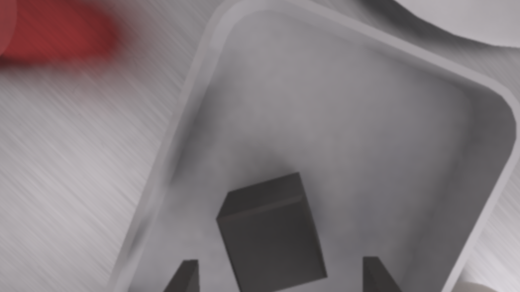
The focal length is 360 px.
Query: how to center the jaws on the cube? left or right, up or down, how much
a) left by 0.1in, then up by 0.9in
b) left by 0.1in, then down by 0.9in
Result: a
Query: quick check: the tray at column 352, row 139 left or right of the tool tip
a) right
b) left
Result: a
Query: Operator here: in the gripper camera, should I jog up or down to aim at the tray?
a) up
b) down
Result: a
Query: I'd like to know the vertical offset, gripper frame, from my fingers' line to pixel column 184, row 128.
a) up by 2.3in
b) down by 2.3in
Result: a
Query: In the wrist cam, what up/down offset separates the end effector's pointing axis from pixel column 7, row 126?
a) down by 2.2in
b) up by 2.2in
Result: b
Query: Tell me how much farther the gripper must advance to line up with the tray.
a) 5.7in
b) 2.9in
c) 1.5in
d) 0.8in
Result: d
